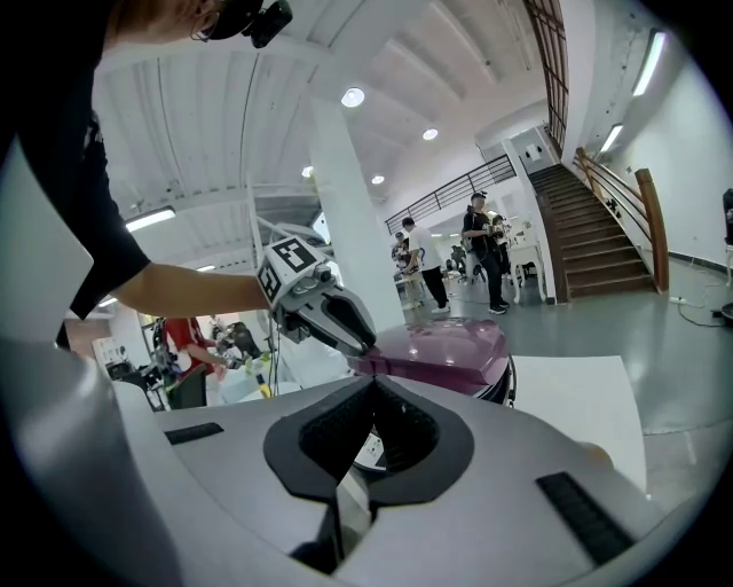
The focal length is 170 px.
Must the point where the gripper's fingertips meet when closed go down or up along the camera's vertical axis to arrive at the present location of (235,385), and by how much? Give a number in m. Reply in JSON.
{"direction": "down", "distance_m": 0.729}

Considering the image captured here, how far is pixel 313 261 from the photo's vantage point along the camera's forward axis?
9.59 inches

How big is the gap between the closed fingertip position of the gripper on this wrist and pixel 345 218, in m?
0.994

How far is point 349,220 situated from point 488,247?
6.550 ft

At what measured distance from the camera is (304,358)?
1443 mm

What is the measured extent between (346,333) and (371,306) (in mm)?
796

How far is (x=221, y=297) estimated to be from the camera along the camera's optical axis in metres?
0.229

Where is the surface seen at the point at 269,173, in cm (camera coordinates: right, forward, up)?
(-139.9, 181.7, 157.8)

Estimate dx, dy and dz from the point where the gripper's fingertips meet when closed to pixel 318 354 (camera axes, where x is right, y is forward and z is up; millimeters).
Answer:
(-494, 1345, -503)

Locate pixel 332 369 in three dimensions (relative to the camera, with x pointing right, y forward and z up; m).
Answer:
(-0.292, 1.112, -0.531)

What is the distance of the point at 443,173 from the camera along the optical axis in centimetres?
563.3

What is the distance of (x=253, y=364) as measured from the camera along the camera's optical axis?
4.570ft

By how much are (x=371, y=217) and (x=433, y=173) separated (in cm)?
683.9

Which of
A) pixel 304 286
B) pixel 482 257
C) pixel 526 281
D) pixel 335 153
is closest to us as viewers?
pixel 304 286

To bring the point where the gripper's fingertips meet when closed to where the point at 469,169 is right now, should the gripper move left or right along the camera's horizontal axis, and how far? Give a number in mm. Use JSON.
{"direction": "right", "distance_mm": 3381}

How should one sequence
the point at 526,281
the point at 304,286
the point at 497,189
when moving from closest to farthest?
the point at 304,286 → the point at 526,281 → the point at 497,189

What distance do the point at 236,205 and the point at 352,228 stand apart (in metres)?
2.585

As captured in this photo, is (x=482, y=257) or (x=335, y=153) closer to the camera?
(x=335, y=153)

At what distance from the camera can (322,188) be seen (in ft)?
3.315

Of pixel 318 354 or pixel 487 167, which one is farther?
pixel 487 167

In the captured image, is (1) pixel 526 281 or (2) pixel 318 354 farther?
(1) pixel 526 281

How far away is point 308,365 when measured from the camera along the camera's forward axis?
1.271 m

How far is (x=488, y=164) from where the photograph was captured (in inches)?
175.87

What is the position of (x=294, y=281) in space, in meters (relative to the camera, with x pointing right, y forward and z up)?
(-0.104, 0.211, 0.014)

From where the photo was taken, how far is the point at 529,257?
1789 millimetres

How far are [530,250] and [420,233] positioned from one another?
165.5cm

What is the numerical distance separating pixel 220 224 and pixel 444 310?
442.3 cm
